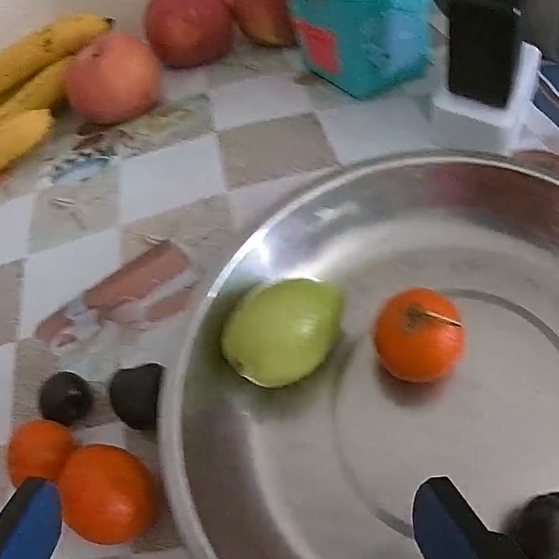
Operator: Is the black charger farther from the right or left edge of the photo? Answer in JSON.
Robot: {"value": "left"}
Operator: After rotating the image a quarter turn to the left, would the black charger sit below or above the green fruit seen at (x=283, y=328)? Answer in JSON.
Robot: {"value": "above"}
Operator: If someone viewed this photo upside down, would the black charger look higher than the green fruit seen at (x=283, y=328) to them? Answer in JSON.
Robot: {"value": "no"}
